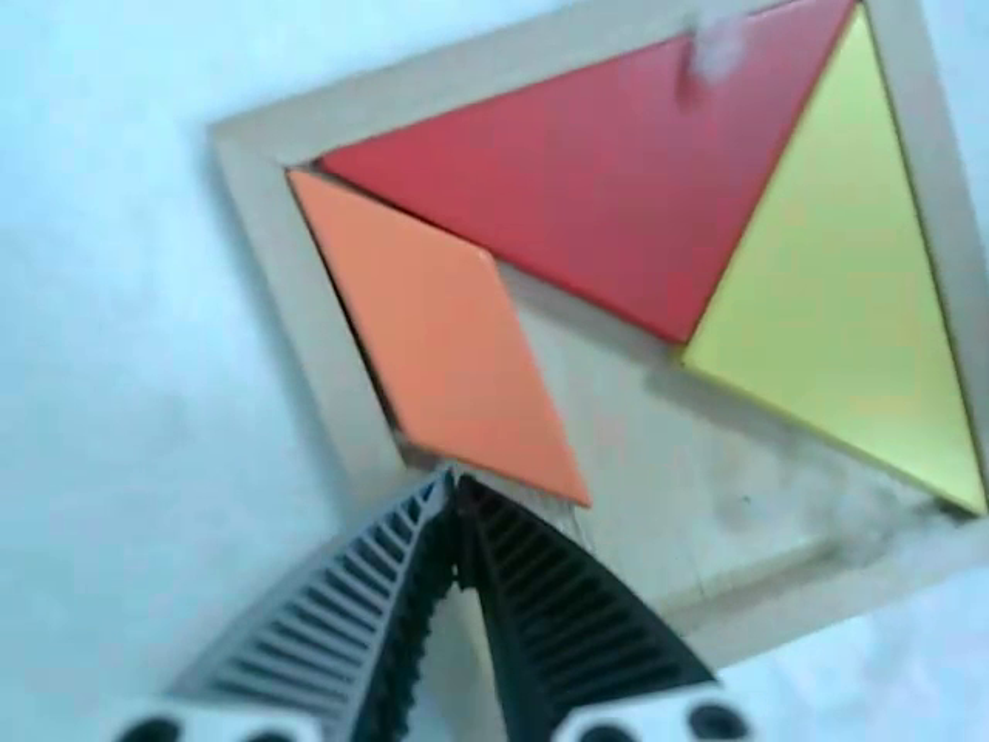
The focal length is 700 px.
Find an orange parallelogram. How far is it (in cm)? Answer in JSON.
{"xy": [448, 348], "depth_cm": 11.7}
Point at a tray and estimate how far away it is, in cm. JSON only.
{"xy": [265, 231], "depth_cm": 11.1}
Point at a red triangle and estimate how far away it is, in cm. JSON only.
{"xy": [617, 170], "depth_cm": 11.6}
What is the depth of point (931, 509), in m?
0.135
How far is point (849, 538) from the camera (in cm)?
13.4
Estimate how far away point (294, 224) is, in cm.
11.1
